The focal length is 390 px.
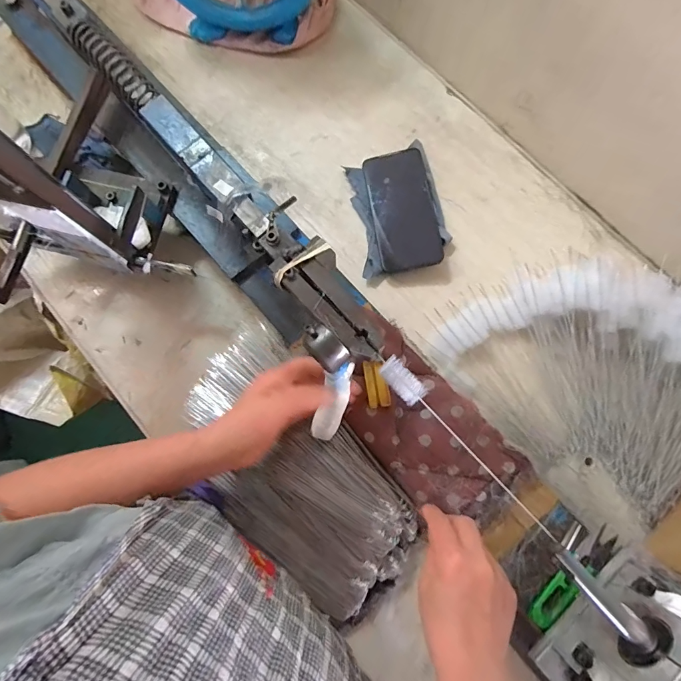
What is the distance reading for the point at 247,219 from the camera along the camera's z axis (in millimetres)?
353

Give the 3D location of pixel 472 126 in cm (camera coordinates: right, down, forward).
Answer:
(18.5, -30.1, 55.2)

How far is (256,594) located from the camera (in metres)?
0.277

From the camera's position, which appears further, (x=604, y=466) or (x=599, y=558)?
(x=604, y=466)

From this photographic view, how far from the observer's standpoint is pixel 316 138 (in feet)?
1.791

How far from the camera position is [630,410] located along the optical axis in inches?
17.61

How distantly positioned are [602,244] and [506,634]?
459 mm

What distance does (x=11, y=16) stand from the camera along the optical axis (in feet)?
1.807

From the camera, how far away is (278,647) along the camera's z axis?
25.6 cm

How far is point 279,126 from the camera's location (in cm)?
56.1

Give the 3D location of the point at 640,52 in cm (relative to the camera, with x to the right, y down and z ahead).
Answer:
(29.3, -28.1, 38.4)

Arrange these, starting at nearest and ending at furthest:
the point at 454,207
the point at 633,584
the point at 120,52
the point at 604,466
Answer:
the point at 633,584, the point at 120,52, the point at 604,466, the point at 454,207

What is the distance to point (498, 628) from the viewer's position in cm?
29.1

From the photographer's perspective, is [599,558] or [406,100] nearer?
[599,558]

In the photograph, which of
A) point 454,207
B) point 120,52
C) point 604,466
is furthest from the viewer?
point 454,207

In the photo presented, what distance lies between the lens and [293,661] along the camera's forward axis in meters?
0.254

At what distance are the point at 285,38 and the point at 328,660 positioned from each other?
720 millimetres

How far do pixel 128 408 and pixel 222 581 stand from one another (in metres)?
0.286

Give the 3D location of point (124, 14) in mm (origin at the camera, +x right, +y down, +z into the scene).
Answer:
(-321, -486, 585)

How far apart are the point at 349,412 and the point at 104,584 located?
251mm

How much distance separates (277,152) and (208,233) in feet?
0.570

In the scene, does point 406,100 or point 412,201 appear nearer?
point 412,201

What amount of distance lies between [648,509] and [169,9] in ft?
2.964
